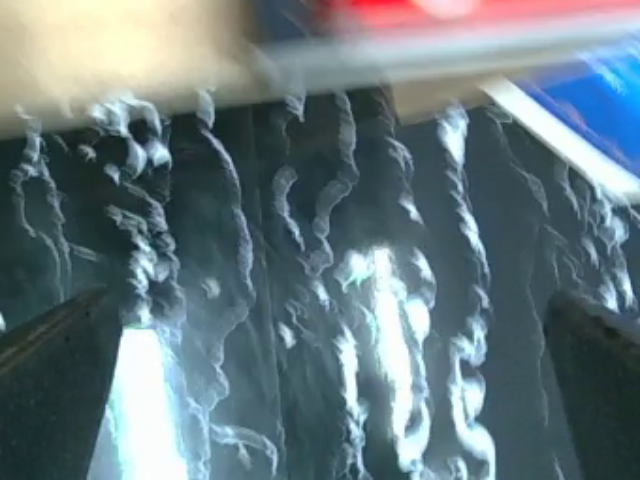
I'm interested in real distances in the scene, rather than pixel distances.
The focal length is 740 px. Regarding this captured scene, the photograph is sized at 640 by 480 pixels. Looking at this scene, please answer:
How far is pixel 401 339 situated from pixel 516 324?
0.08 m

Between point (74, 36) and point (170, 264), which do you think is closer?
point (74, 36)

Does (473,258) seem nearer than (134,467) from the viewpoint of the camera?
No

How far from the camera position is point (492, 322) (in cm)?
44.5

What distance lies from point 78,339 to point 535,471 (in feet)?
1.29

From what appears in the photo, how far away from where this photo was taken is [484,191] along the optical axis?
443 mm

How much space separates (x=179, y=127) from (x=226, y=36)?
0.22 meters

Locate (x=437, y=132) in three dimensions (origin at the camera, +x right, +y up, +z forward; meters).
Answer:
(0.070, 0.064, 0.431)

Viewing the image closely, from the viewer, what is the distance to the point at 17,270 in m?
0.35

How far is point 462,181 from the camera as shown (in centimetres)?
43.7

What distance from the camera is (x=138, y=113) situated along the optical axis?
0.37m

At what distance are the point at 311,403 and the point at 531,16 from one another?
0.28m

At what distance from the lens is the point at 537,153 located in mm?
457

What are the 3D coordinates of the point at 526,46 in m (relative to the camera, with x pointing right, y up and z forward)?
(0.050, 0.047, 0.175)

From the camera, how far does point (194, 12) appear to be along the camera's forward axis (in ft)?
0.53

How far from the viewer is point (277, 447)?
397 millimetres

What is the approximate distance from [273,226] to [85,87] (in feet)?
0.80

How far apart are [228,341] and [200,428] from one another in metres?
0.05

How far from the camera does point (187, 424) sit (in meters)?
0.38

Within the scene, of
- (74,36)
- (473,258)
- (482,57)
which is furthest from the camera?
(473,258)

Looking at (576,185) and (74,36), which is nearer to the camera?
(74,36)

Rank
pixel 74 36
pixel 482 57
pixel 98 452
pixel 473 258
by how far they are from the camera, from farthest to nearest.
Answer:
pixel 473 258
pixel 98 452
pixel 482 57
pixel 74 36

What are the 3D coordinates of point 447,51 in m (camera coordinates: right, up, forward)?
(0.030, 0.044, 0.168)
